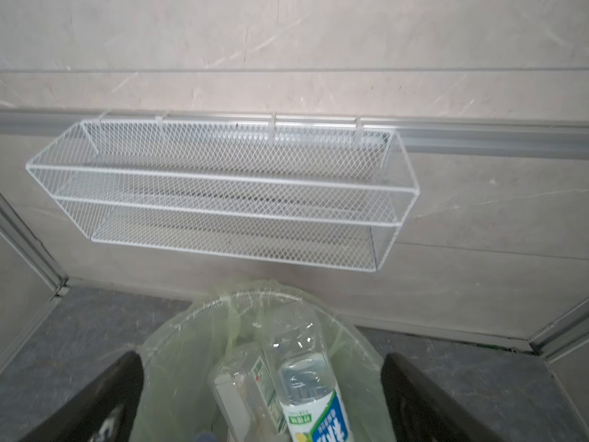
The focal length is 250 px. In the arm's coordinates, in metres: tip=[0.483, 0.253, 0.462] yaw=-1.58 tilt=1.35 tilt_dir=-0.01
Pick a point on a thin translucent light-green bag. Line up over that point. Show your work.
Thin translucent light-green bag: at (184, 348)
Spot straight below the gripper: below the picture
Gap right in the picture: about -0.091 m
Gap up in the picture: about 0.095 m
Picture right, in the arm's axes = (cos(yaw), sin(yaw)) = (cos(-1.58), sin(-1.58)) = (-0.009, -1.000)
Picture up, in the arm's axes = (-sin(yaw), cos(yaw)) = (1.000, -0.009)
Move = gap right * picture right + gap up * picture up = -0.091 * (-0.009, -1.000) + 0.095 * (1.000, -0.009) = (0.096, 0.090) m
Goal = tip + move = (0.483, 0.253) + (0.096, 0.090) = (0.579, 0.343) m
Length of the move = sqrt(0.096^2 + 0.090^2) = 0.132 m
Lined up to begin with (within 0.02 m)? 0.132 >= 0.02, so no
